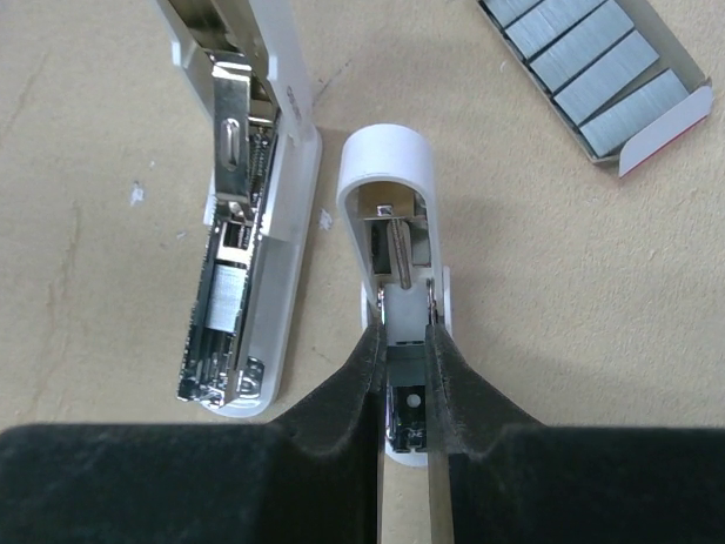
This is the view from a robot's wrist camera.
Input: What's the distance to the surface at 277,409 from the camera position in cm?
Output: 18.4 cm.
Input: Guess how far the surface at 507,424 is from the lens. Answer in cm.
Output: 7.5 cm.
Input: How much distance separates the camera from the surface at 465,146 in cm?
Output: 17.4 cm.
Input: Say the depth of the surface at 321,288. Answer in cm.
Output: 18.2 cm.
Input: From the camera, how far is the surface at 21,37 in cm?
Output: 20.5 cm.
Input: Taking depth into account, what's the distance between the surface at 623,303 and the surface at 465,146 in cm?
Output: 7.6 cm.
